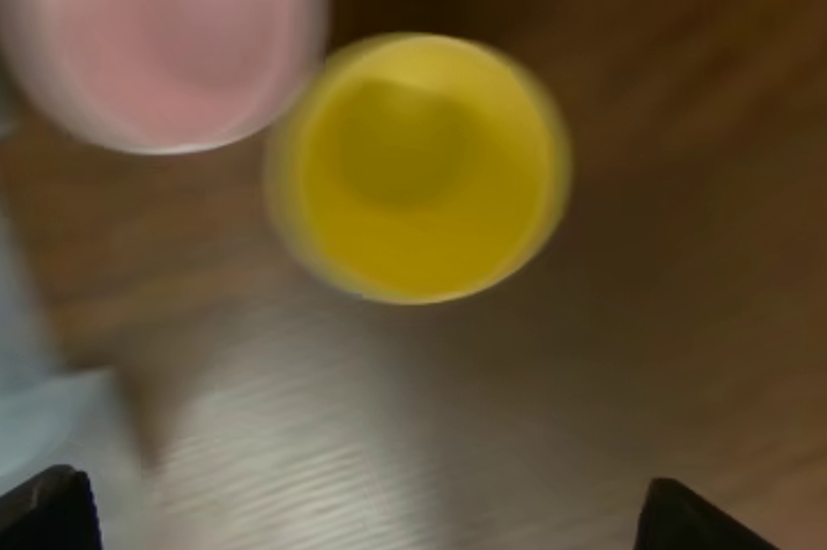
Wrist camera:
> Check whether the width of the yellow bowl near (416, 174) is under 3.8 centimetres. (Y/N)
N.
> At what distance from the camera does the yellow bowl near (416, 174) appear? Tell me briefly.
Approximately 28.5 centimetres.
